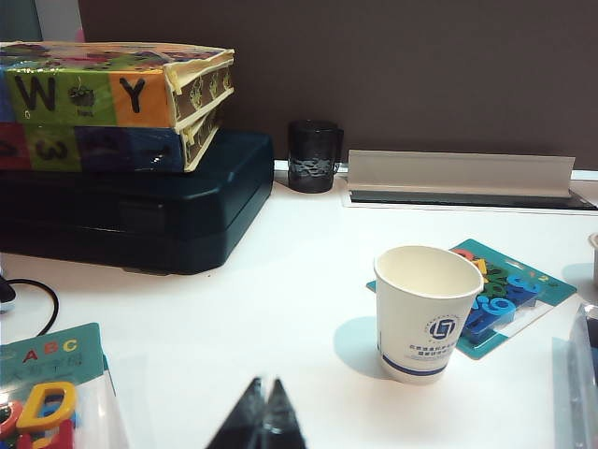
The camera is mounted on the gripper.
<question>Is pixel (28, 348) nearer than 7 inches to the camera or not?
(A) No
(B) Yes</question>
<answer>(A)</answer>
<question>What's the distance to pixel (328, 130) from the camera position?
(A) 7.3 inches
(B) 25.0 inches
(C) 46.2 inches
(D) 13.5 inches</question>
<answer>(B)</answer>
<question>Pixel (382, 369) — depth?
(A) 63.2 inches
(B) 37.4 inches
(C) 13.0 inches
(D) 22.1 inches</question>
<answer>(C)</answer>
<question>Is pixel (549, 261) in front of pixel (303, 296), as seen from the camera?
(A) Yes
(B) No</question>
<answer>(B)</answer>
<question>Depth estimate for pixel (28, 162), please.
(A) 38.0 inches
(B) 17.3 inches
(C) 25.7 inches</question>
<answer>(B)</answer>
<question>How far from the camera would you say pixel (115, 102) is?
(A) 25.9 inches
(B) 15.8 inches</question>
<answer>(B)</answer>
